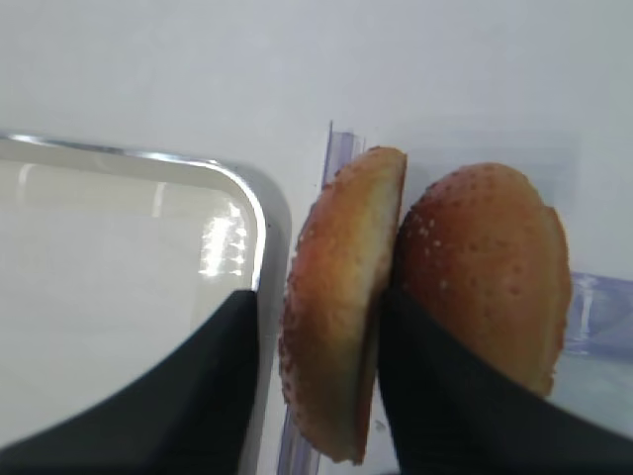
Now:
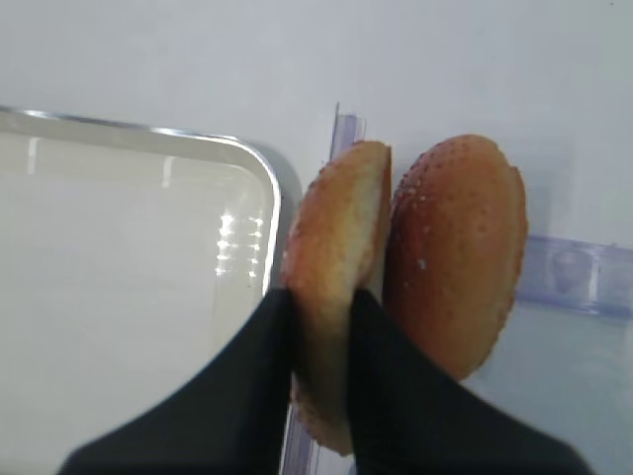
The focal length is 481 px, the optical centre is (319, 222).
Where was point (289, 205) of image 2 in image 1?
[276, 233]
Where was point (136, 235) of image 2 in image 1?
[102, 269]
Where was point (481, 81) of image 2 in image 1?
[496, 94]
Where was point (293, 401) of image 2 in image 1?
on the gripper
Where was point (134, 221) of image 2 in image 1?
[98, 253]
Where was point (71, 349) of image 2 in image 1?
[27, 400]
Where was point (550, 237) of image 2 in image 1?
[575, 272]
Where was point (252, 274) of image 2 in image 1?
hidden
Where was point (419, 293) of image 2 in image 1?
hidden
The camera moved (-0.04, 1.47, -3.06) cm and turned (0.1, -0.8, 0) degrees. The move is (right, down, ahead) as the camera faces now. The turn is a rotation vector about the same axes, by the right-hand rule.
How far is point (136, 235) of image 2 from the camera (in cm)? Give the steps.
Match in image 1: (102, 269)
Lens distortion: small
Without the rotation = (102, 269) rotated by (-0.1, 0.8, 0) degrees = (110, 270)
Disparity in y = 270 - 235 = 35 px
Pixels from centre = 270 - 222 = 48 px
Depth = (focal length * move down - pixels from centre * move ahead) / disparity = (481 * 1.47 - 48 * (-3.06)) / 35 = (707.07 - (-146.88)) / 35 = 853.95 / 35 = 24.4 cm
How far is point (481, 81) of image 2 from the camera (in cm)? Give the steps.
Match in image 1: (496, 94)
Lens distortion: small
Without the rotation = (496, 94) rotated by (-0.1, 0.8, 0) degrees = (504, 94)
Disparity in x = 504 - 481 = 23 px
Pixels from centre = 504 - 319 = 185 px
Depth = (focal length * move right - pixels from centre * move ahead) / disparity = (481 * (-0.04) - 185 * (-3.06)) / 23 = (-19.24 - (-566.1)) / 23 = 546.86 / 23 = 23.8 cm
